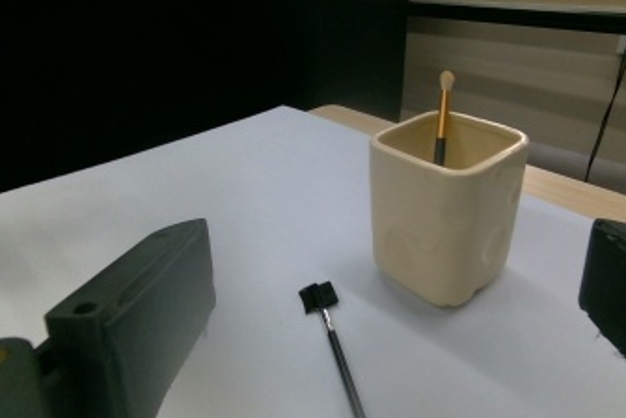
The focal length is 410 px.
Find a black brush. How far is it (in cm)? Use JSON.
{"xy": [334, 344], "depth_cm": 25.8}
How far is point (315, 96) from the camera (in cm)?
118.7
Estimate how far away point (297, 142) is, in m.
0.537
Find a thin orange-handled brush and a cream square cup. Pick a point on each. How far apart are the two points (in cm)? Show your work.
Thin orange-handled brush: pixel (444, 111), depth ≈ 29.4 cm
Cream square cup: pixel (446, 206), depth ≈ 23.1 cm
Difference across the image ≈ 7.0 cm
Depth difference = 29.4 - 23.1 = 6.3 cm
Distance = √(difference across the image² + depth difference²) = √(7.0² + 6.3²) = 9.4 cm
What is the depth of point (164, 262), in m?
0.072
